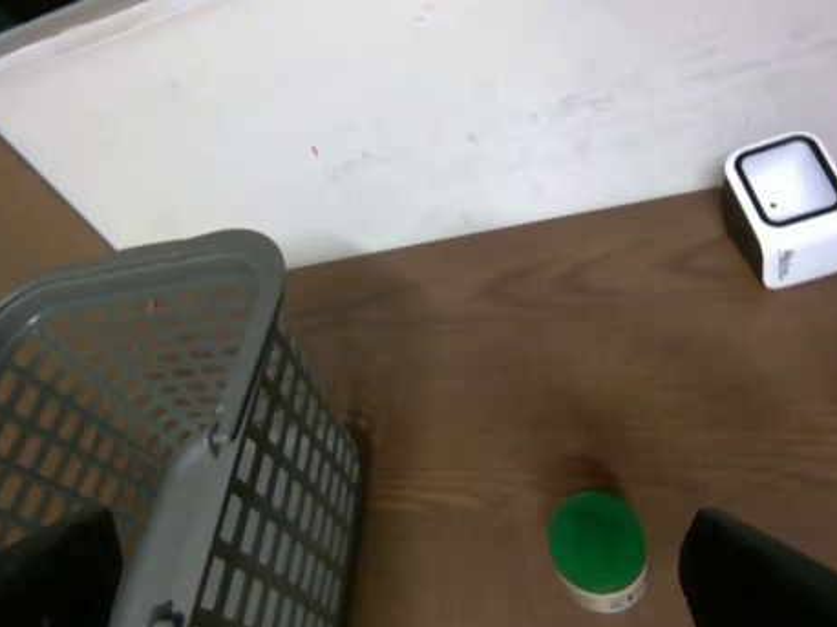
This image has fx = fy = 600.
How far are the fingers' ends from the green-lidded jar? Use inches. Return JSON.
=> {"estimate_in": 14.4}
